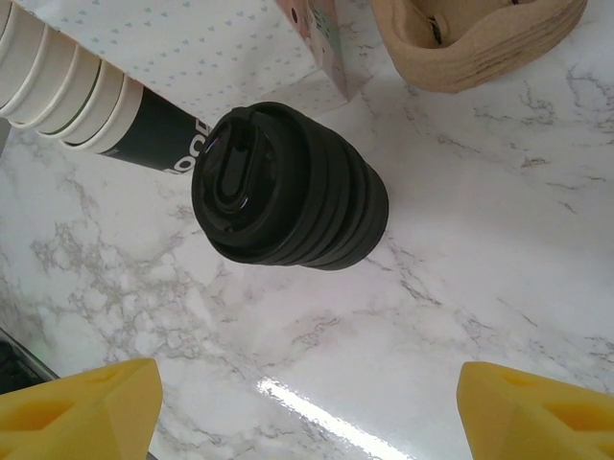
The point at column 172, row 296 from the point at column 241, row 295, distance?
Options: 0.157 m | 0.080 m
0.080 m
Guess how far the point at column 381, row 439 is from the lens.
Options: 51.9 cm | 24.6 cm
24.6 cm
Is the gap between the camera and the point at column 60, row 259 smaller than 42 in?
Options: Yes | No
Yes
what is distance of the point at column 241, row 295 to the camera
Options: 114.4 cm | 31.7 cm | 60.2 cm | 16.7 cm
31.7 cm
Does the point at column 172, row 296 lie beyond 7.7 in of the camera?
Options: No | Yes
Yes
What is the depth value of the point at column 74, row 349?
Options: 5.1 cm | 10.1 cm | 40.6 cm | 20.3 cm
40.6 cm
